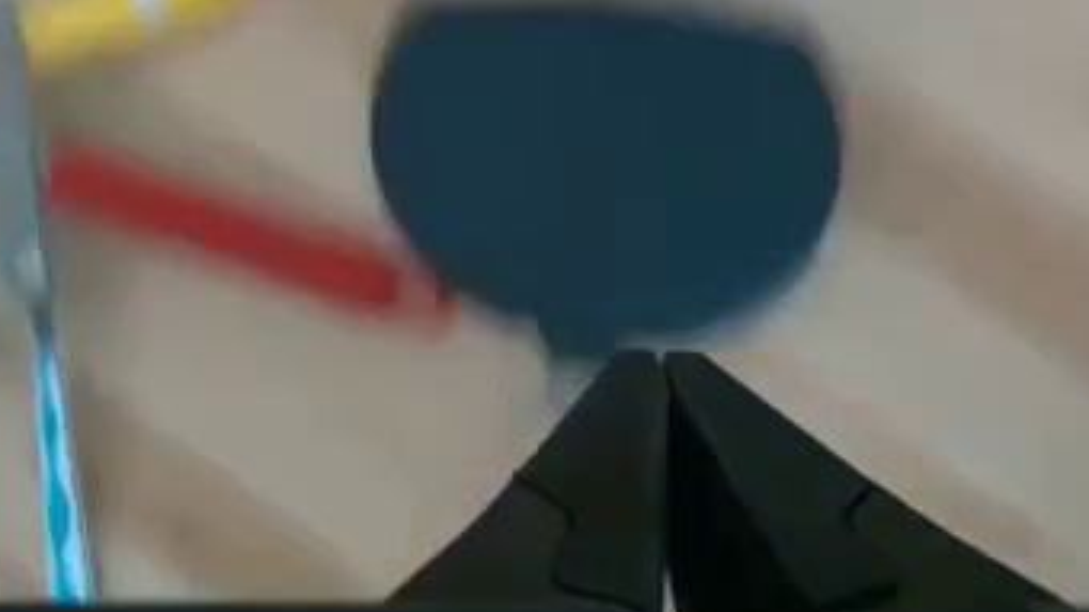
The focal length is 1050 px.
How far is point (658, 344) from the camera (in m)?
0.315
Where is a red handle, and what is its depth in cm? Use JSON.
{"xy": [312, 257], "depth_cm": 32.4}
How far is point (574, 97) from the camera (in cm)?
29.5
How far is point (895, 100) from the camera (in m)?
0.305
